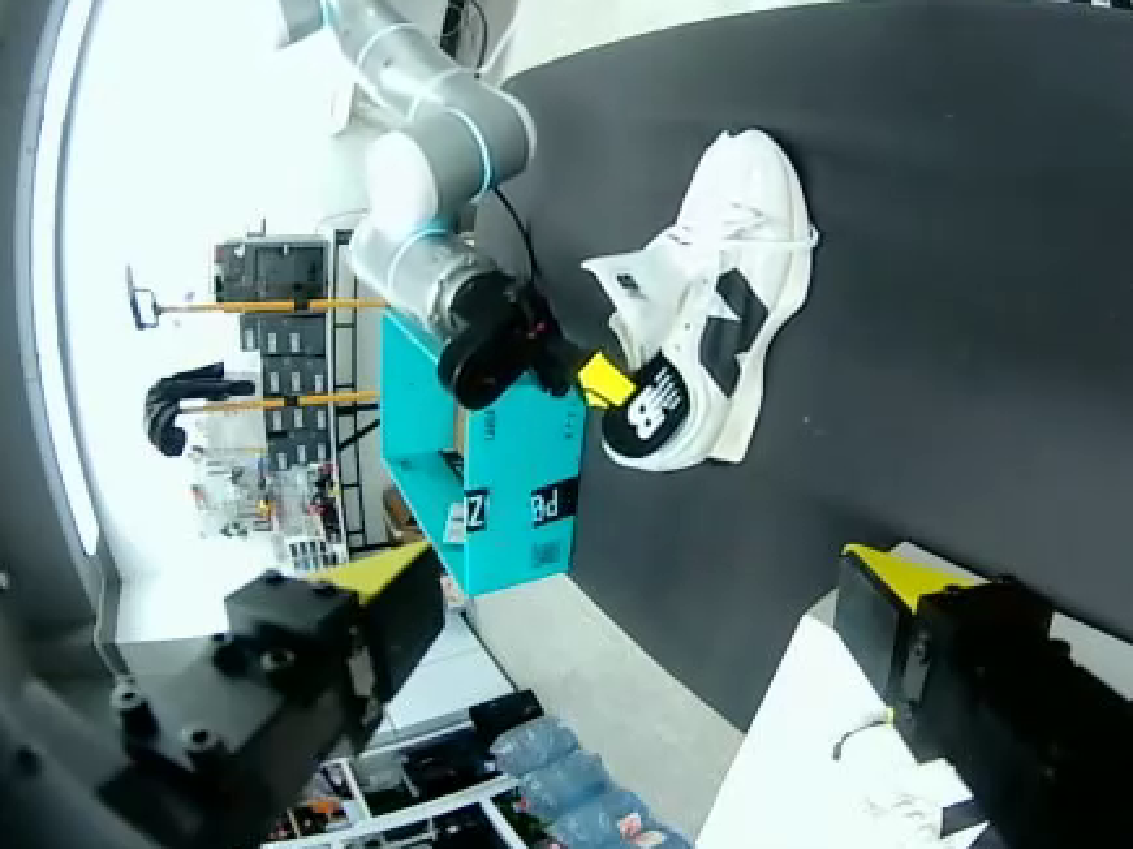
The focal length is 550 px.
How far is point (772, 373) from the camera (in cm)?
45.2
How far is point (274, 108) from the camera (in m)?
2.360
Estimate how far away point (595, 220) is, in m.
0.631
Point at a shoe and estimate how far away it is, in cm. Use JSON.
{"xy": [712, 285], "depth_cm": 40.5}
